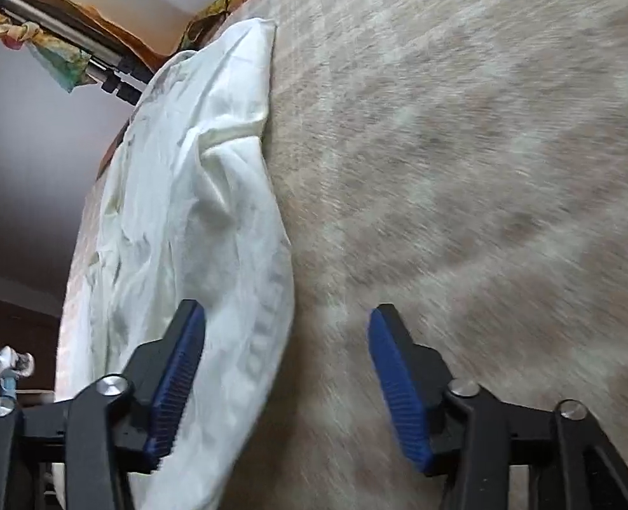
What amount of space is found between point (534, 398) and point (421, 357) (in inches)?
1.68

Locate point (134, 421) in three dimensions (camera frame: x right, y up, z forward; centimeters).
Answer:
(-3.5, -3.4, 6.8)

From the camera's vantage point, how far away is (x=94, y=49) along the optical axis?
40.9cm

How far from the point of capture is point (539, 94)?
11.4 cm

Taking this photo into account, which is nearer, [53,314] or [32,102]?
[32,102]

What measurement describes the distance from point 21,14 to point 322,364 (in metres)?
0.54

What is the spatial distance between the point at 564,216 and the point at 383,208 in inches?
2.81

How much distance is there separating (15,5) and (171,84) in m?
0.26

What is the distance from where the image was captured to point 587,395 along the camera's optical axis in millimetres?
82

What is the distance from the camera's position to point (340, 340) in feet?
0.48

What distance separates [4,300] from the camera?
1359 millimetres

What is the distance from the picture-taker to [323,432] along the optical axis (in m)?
0.14

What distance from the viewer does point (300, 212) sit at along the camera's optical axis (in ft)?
0.61

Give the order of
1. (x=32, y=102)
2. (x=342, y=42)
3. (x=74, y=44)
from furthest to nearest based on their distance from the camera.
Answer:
(x=32, y=102)
(x=74, y=44)
(x=342, y=42)

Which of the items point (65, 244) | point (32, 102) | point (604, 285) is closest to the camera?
point (604, 285)

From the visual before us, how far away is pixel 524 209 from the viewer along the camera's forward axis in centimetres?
11.1

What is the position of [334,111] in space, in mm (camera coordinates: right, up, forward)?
(11, 73, 192)

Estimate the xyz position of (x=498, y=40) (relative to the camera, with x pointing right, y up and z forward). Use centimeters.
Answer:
(7.8, 8.5, 13.1)

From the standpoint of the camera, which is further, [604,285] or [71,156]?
[71,156]

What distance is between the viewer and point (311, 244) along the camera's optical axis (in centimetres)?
17.5

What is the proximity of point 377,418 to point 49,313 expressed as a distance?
73.43 inches

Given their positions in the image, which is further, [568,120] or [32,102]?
[32,102]

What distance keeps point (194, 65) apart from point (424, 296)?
13.90 inches
